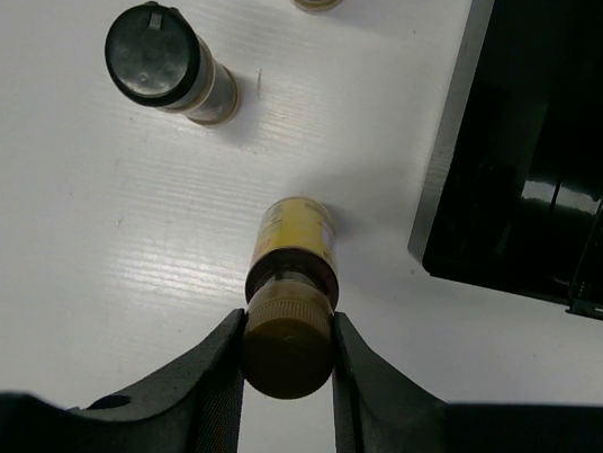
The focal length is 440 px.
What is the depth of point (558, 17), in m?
0.220
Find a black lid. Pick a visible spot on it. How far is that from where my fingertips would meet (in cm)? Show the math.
Where the fingertips would meet: at (289, 319), depth ≈ 14.9 cm
Black lid: at (152, 44), depth ≈ 18.2 cm
Ahead = object depth - fingertip depth = 18.2 - 14.9 = 3.3 cm
Right of the fingertips ≈ -5.8 cm
Down from the fingertips ≈ -11.0 cm
Distance = √(ahead² + right² + down²) = √(3.3² + (-5.8)² + (-11.0)²) = 12.9 cm
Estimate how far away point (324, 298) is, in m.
0.139
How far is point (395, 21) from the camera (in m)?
0.268
